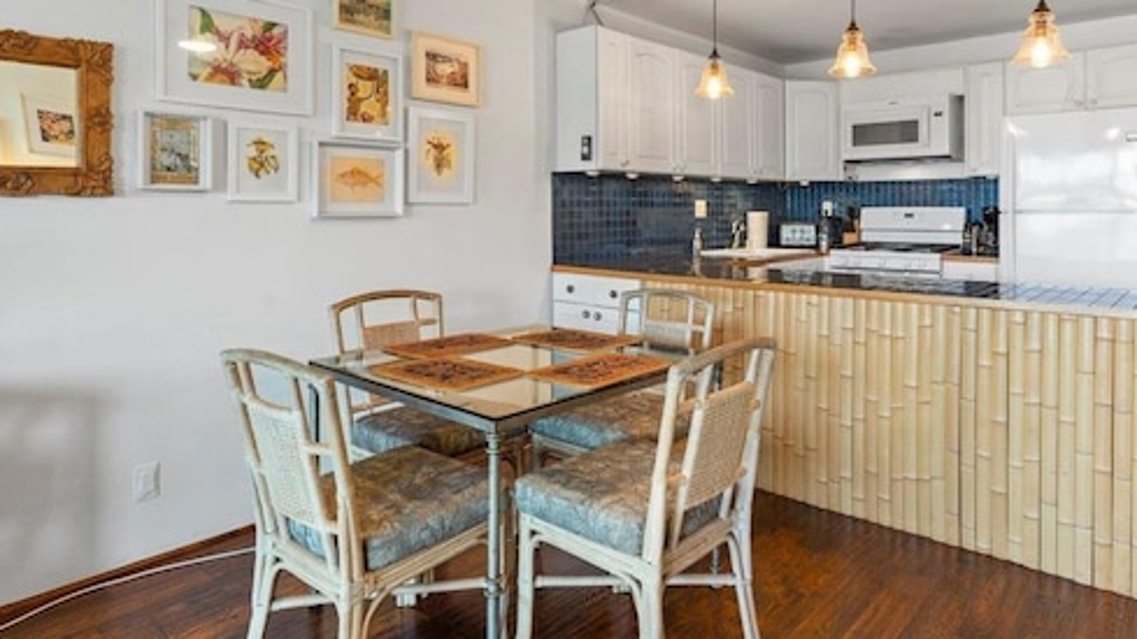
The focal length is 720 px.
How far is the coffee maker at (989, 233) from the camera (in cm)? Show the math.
Edge pixels: (988, 205), (987, 255)
Actual size ≈ 32.5 cm
Apparent size = √((988 − 987)² + (255 − 205)²) = 50 px
Distance from the camera = focal length × actual size ÷ apparent size = 720 × 32.5 ÷ 50 = 468.0 cm
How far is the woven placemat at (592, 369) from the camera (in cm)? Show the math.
Edge pixels: (535, 377), (664, 361)
Actual size ≈ 36.7 cm
Apparent size = √((664 − 535)² + (377 − 361)²) = 130 px
Distance from the camera = focal length × actual size ÷ apparent size = 720 × 36.7 ÷ 130 = 203.3 cm
